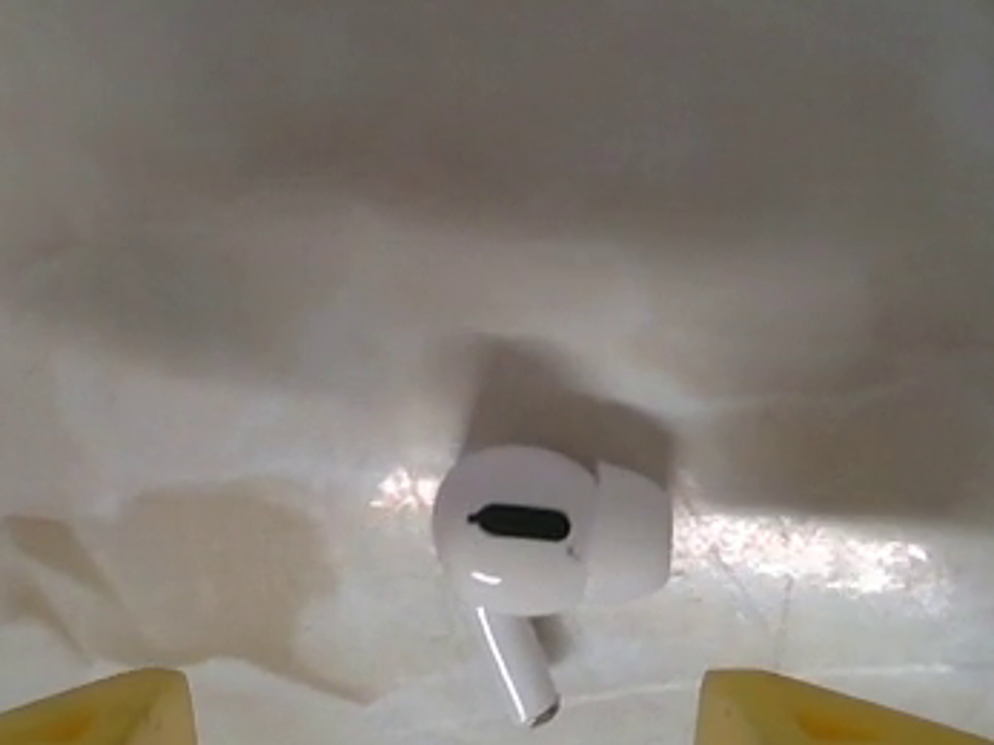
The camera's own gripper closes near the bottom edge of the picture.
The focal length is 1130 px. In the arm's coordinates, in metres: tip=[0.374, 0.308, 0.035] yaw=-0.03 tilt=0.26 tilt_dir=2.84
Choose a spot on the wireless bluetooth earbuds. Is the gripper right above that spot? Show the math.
Wireless bluetooth earbuds: pixel (548, 540)
Spot straight below the gripper: (477, 632)
Offset right in the image ~ 0.007 m
Offset up in the image ~ 0.011 m
Image right, in the arm's axes = (cos(yaw), sin(yaw)) = (cos(-0.03), sin(-0.03)) = (1.000, -0.030)
Image up, in the arm's axes = (-sin(yaw), cos(yaw)) = (0.030, 1.000)
Move = offset right * image right + offset up * image up = 0.007 * (1.000, -0.030) + 0.011 * (0.030, 1.000) = (0.007, 0.011) m
Target = tip + move = (0.374, 0.308) + (0.007, 0.011) = (0.381, 0.319) m
Distance to move = sqrt(0.007**2 + 0.011**2) = 0.013 m
Lined up (within 0.02 m)? 0.013 < 0.02, so yes
